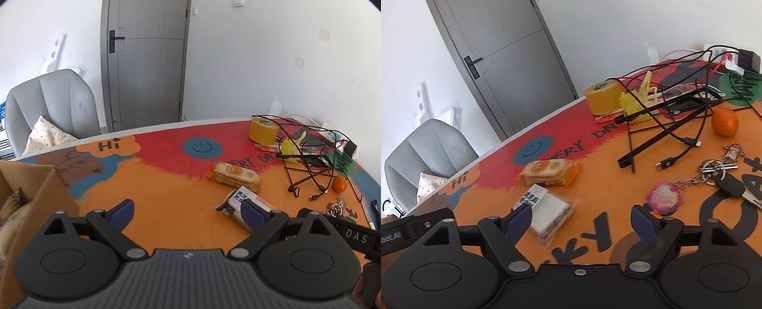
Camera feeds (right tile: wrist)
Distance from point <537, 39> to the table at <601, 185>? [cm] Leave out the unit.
180.3
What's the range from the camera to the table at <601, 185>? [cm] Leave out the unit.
26.4
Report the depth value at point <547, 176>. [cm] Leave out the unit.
29.1
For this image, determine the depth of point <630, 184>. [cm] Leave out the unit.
24.6
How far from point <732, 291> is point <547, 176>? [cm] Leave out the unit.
27.0
